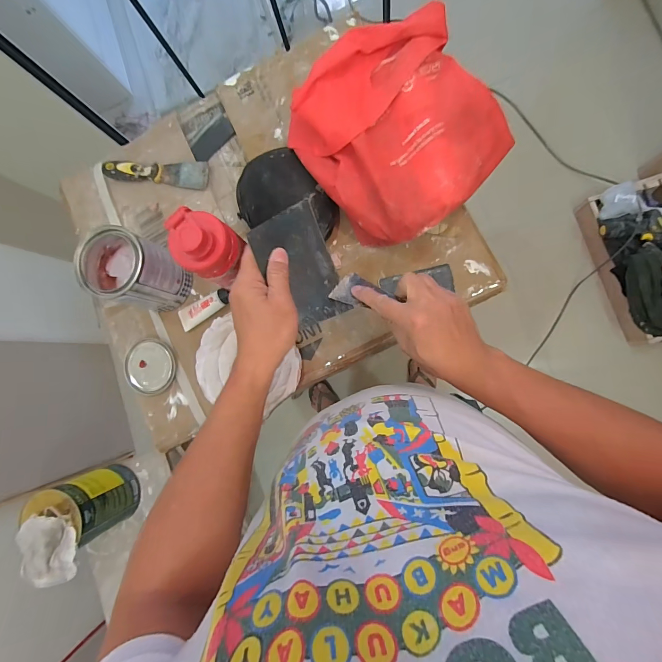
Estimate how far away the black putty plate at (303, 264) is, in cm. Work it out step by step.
Edges: (277, 214), (323, 321)
True size across the line of sight ~ 13.8 cm
Size in pixels = sqrt((323 - 277)**2 + (321 - 214)**2) = 116 px
Focal length ~ 340 px
Distance = focal length * true size / size in pixels = 340 * 13.8 / 116 = 40.4 cm
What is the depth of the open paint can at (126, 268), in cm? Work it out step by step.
Edges: (78, 247), (188, 297)
True size across the line of sight ~ 19.0 cm
Size in pixels = sqrt((188 - 78)**2 + (297 - 247)**2) = 121 px
Distance = focal length * true size / size in pixels = 340 * 19.0 / 121 = 53.4 cm
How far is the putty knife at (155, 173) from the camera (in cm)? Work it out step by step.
Edges: (102, 173), (209, 175)
True size across the line of sight ~ 19.1 cm
Size in pixels = sqrt((209 - 102)**2 + (175 - 173)**2) = 107 px
Distance = focal length * true size / size in pixels = 340 * 19.1 / 107 = 60.7 cm
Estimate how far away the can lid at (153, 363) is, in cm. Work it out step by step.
Edges: (150, 338), (150, 395)
True size across the line of sight ~ 9.8 cm
Size in pixels = 395 - 338 = 57 px
Distance = focal length * true size / size in pixels = 340 * 9.8 / 57 = 58.5 cm
